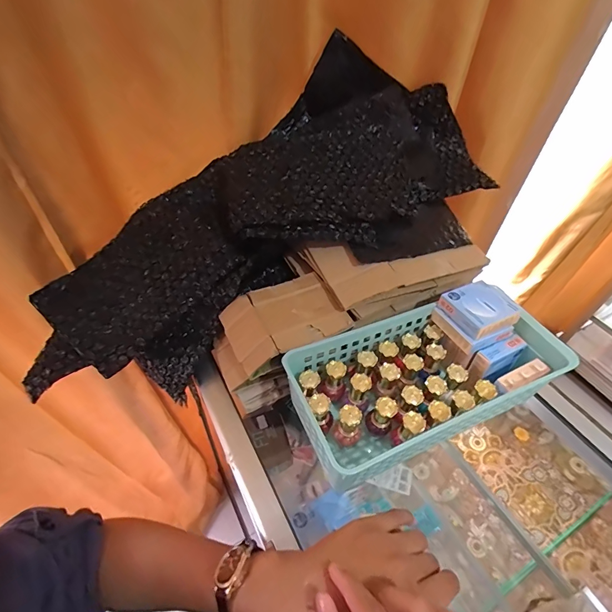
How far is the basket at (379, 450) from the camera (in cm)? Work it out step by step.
Endpoints: (324, 473), (573, 350)
Real size ≈ 31.1 cm
Size in the image = √((573 − 324)² + (473 − 350)²) = 278 px
Focal length ≈ 370 px
Depth = focal length × real size / size in the image = 370 × 31.1 / 278 = 41.4 cm
